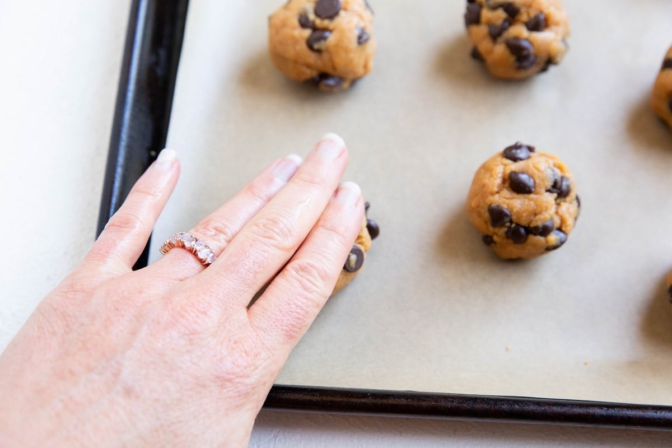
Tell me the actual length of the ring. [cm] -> 1.8 cm
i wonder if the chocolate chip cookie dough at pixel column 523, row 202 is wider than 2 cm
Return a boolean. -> true
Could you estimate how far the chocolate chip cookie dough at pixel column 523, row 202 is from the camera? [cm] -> 31.6 cm
